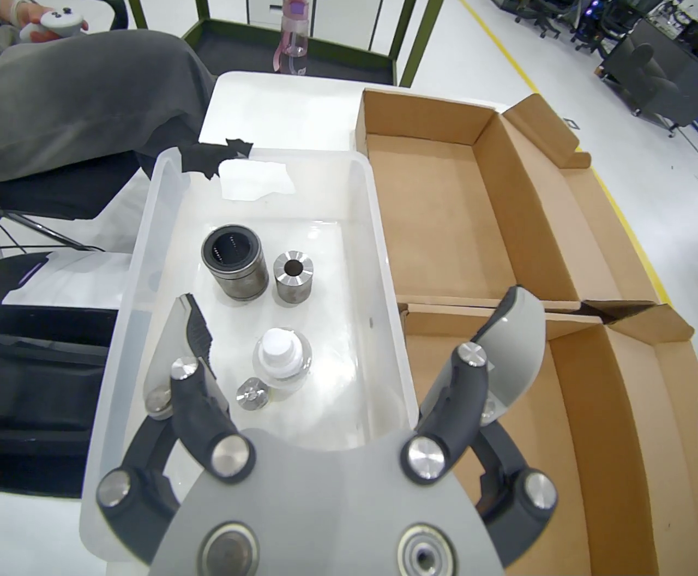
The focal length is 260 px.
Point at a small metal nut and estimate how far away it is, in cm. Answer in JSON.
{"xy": [252, 395], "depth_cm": 20.9}
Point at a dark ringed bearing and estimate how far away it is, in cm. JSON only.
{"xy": [233, 268], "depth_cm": 22.6}
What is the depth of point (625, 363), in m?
0.244
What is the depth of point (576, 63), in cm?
251.9
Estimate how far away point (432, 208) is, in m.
0.372
